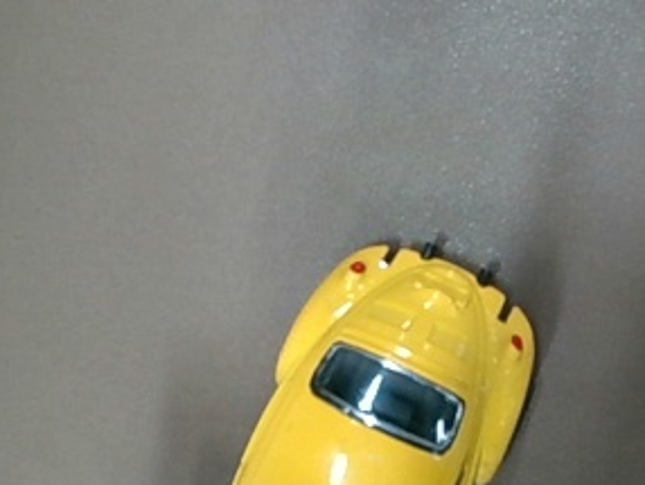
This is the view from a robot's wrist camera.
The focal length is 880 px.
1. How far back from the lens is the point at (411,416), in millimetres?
Close to 154 mm.
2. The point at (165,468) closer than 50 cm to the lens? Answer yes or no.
Yes.
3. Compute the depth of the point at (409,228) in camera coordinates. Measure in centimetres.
It's roughly 18.0 cm from the lens.
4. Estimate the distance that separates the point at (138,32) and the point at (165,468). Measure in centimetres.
About 9.6 cm.
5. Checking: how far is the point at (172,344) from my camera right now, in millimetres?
198 mm, roughly.
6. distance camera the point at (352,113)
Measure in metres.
That's 0.180 m.
